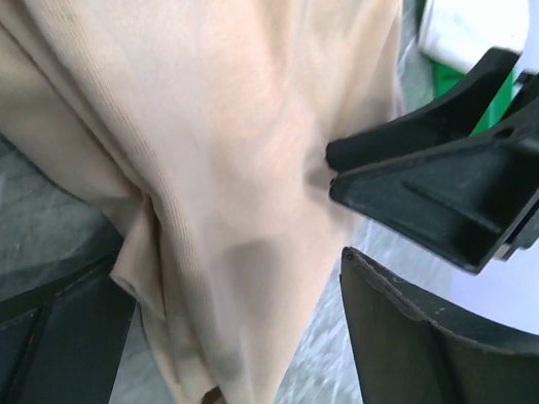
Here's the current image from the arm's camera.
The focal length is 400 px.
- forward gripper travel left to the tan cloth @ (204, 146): 0.032 meters
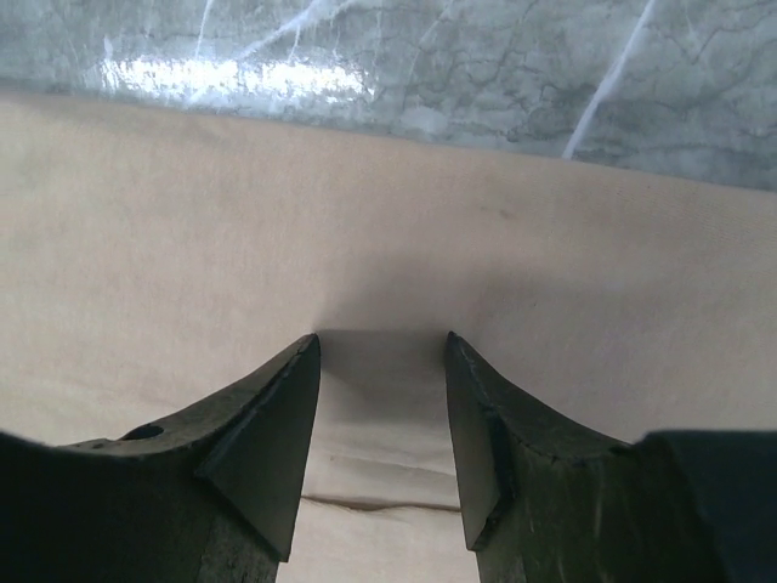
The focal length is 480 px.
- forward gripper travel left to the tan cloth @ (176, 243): 0.025 meters
